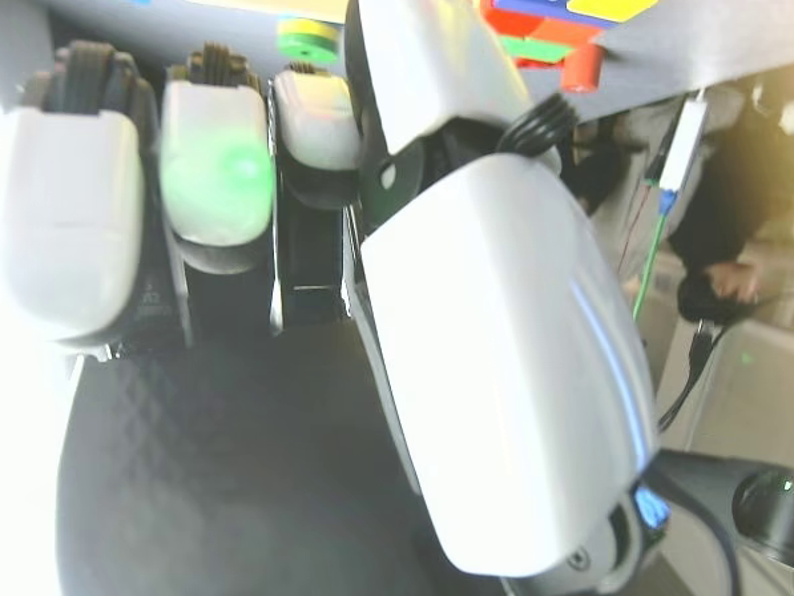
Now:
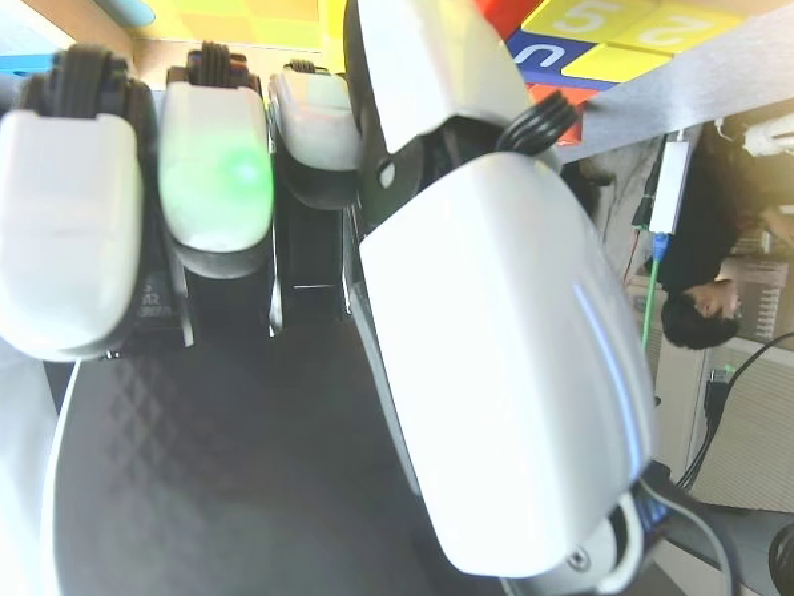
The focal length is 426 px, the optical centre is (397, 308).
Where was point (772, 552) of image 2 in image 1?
[736, 496]
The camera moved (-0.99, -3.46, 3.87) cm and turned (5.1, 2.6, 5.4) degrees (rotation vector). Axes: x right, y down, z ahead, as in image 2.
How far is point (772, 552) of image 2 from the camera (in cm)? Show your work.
Match in image 1: (736, 496)
Lens distortion: too large to triangulate
Depth ≈ 36.1 cm
